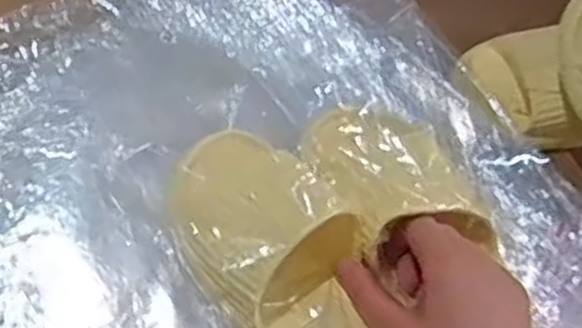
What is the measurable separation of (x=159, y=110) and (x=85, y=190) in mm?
83

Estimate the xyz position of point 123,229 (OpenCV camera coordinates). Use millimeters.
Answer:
(-115, 44, 515)

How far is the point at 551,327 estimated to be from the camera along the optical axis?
0.538 m

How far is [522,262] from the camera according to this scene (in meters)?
0.552

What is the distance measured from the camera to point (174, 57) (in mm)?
594

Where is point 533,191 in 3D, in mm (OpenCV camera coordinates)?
(179, 19, 590)

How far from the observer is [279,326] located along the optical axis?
0.476m

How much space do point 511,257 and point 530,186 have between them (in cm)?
6.7

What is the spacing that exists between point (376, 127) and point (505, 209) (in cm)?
12.4

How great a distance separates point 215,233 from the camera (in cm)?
48.6

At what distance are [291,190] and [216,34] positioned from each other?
192 mm

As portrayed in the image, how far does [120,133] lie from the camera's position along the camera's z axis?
1.780 ft

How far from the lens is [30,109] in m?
0.550

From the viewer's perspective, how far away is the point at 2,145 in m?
0.534

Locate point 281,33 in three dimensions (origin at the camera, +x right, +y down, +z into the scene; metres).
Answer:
(-0.009, -0.108, 0.624)

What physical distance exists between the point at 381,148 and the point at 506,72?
0.193 meters

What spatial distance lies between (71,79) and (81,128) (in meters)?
0.050

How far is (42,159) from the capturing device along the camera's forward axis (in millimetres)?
529
